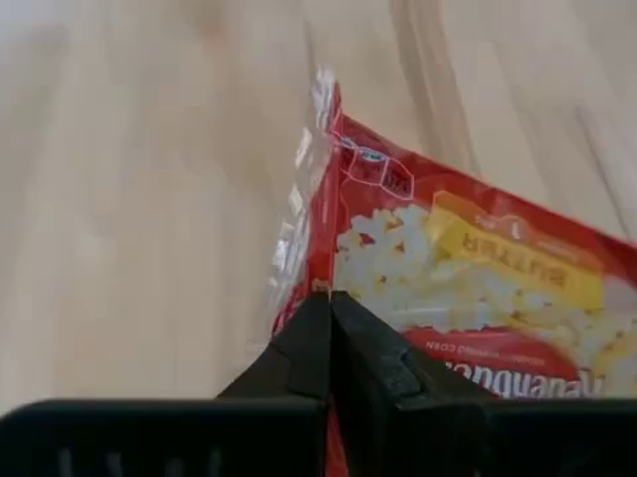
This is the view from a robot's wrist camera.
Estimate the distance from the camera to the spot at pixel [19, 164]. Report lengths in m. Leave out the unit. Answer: 0.201
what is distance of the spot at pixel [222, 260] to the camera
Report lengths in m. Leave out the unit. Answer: 0.177
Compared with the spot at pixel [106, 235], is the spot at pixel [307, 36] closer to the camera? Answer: No.
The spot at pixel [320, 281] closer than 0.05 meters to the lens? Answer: No.
